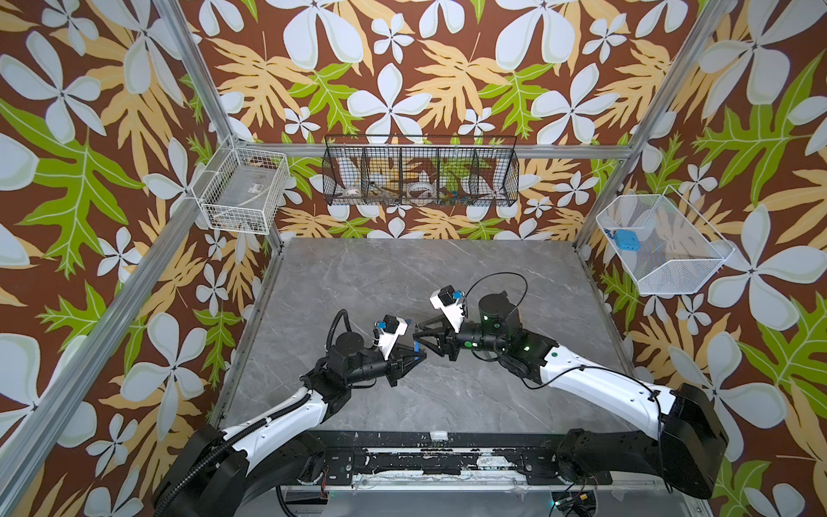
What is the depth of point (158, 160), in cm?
68.1
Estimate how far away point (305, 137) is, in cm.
93.6
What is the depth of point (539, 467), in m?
0.751
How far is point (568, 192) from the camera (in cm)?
109.4
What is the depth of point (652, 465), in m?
0.458
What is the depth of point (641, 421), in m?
0.448
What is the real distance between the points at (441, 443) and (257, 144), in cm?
99.3
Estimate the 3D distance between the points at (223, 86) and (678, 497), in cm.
150.7
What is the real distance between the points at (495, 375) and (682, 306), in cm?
49.1
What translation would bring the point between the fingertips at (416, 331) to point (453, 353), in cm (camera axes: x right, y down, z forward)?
7.5, 3.2, -7.3
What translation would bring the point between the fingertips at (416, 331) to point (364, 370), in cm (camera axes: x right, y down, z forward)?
-11.1, 7.7, -3.9
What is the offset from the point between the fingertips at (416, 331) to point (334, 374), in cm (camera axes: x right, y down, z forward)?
-16.8, 7.5, -7.0
